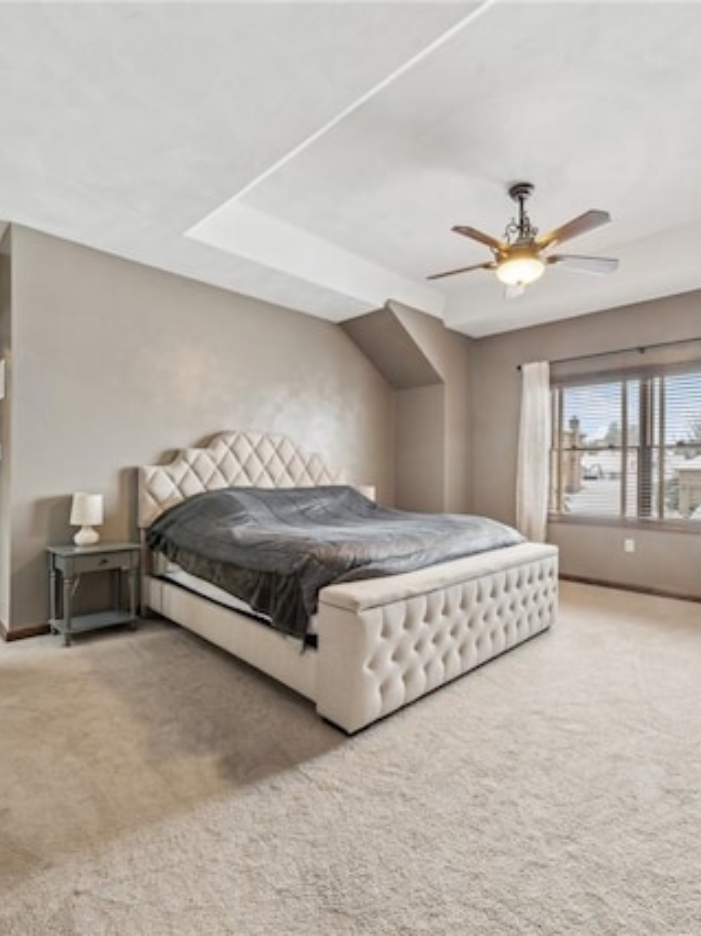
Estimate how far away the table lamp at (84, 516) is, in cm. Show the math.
Edges: (87, 492), (84, 546)
Real span ≈ 37.1 cm
Span in the image = √((87 − 84)² + (546 − 492)²) = 54 px
Focal length ≈ 510 px
Distance = focal length × real span ÷ span in the image = 510 × 37.1 ÷ 54 = 350.4 cm
